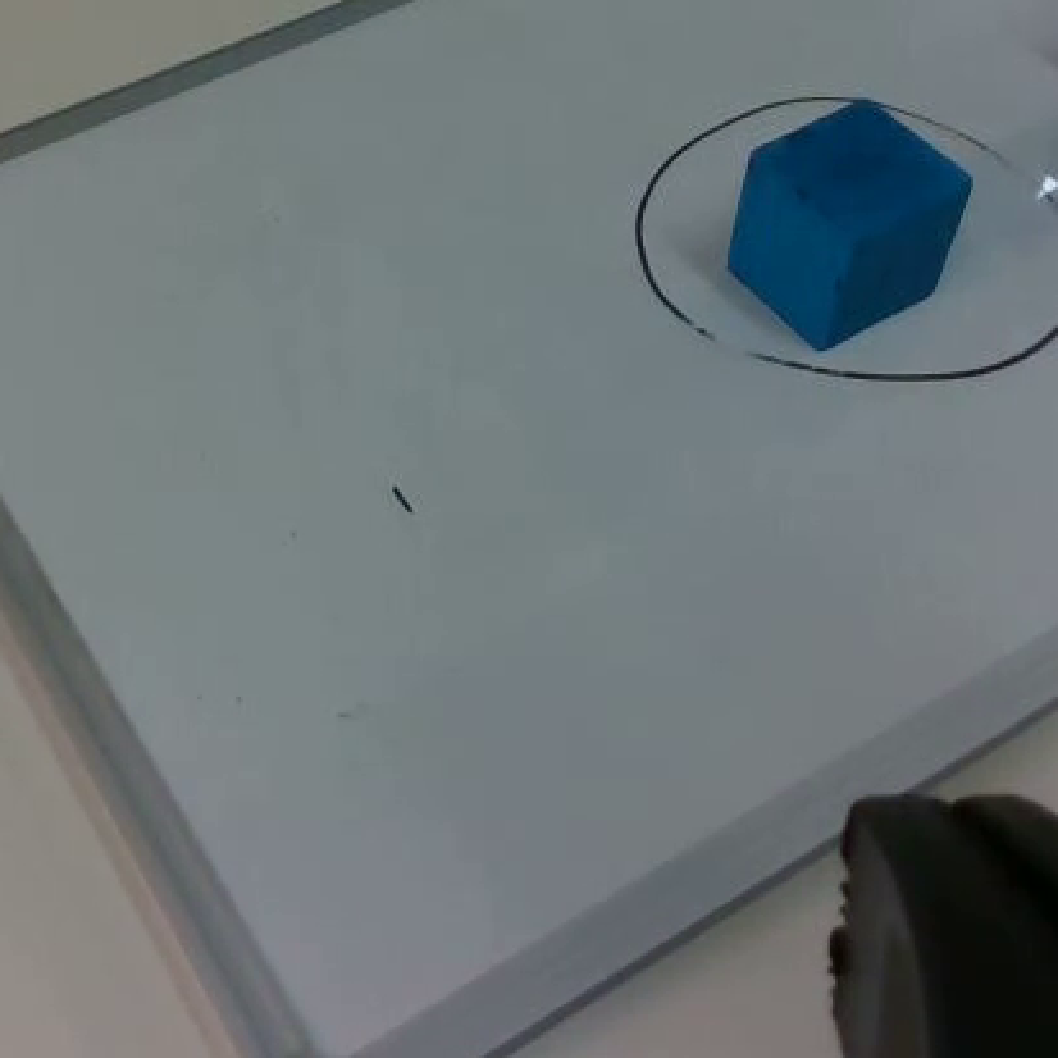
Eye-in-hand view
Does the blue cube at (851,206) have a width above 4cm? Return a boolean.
true

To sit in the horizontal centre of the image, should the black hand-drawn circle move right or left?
left

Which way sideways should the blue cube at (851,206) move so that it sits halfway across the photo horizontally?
left

